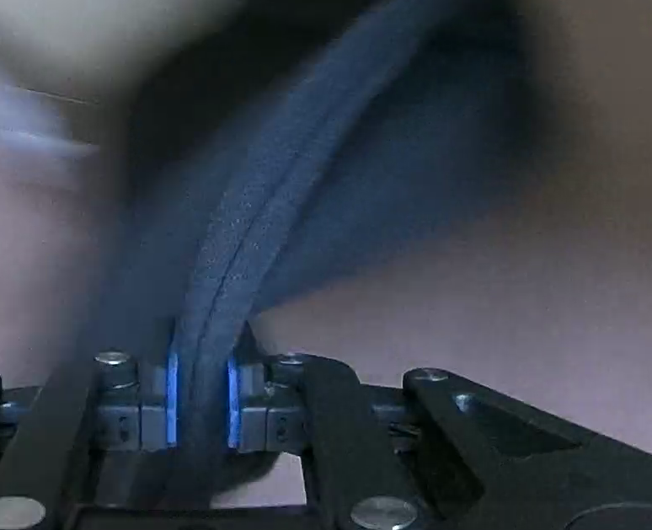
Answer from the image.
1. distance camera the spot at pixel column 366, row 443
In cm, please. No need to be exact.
8 centimetres
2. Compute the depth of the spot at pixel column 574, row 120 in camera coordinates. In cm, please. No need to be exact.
36 centimetres
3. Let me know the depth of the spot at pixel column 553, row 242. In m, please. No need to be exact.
0.34 metres
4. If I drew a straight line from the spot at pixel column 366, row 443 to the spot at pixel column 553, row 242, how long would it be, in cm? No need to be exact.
29 centimetres
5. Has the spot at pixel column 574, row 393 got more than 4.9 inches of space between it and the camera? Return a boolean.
true
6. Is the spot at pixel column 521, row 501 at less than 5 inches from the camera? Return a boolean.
true
